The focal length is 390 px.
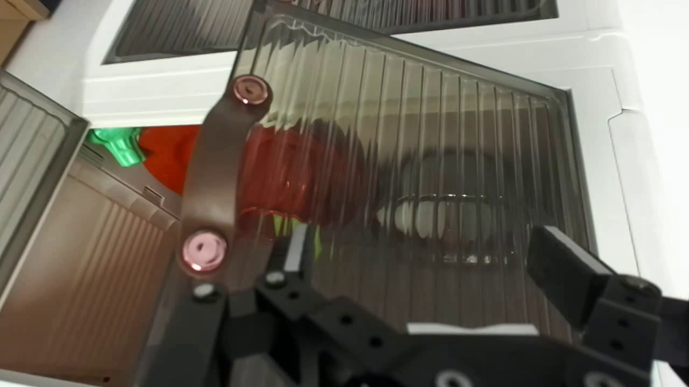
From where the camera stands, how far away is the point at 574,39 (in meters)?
0.263

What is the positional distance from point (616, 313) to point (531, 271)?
0.222ft

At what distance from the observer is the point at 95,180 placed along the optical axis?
1.423 feet

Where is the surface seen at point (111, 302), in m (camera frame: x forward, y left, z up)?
(0.451, 0.267, -0.123)

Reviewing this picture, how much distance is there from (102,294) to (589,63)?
50.7 cm

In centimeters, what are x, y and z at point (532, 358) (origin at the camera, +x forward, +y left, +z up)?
(8.9, -4.2, -3.7)

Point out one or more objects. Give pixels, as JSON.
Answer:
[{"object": "brown handle", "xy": [212, 172]}]

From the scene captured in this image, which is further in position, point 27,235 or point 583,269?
point 27,235

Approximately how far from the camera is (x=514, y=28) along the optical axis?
0.279 m

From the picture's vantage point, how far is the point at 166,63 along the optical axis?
36.8 centimetres

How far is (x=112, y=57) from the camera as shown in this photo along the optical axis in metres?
0.402

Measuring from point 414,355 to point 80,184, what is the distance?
17.90 inches

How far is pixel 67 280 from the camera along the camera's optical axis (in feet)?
1.335

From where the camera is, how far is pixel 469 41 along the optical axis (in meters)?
0.285

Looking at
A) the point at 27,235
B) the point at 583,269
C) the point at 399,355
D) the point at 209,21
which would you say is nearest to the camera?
the point at 399,355

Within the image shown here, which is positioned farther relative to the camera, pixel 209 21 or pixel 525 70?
pixel 209 21

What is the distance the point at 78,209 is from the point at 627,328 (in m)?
0.482

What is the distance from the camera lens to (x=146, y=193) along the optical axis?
493 mm
